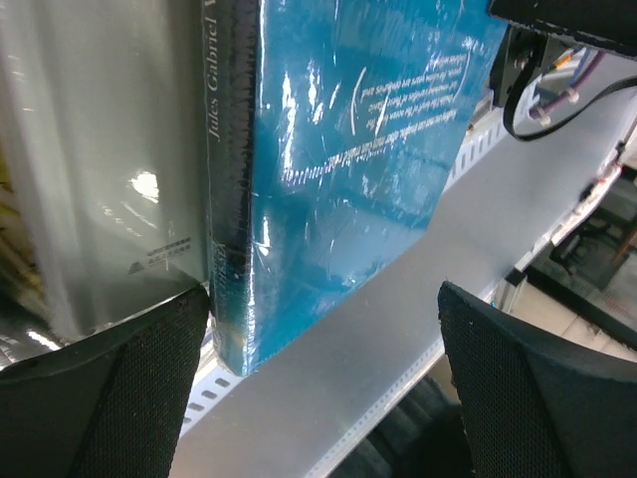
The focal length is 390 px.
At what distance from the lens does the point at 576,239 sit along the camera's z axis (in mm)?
3710

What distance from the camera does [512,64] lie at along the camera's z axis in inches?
9.82

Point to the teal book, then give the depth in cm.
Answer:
[358,169], 13.8 cm

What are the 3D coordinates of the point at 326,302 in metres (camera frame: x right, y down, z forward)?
(0.001, 0.027, 0.174)

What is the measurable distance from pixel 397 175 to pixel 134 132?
0.104m

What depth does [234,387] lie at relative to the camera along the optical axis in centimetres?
26.9

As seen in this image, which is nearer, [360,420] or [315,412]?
[315,412]

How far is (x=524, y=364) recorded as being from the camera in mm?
82

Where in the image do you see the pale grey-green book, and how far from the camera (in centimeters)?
[100,149], 9.2 centimeters

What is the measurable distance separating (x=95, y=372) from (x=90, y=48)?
0.066 m

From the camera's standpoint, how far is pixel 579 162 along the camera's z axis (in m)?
0.555

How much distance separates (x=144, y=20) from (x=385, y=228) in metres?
0.129

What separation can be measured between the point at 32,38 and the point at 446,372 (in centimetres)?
93.8

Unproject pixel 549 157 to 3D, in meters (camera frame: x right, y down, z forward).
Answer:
(0.263, -0.096, 0.450)

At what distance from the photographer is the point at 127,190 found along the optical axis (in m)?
0.102

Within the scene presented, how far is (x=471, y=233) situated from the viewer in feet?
1.371

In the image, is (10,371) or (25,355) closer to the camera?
(10,371)

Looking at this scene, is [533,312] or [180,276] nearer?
[180,276]

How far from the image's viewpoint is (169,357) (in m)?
0.112
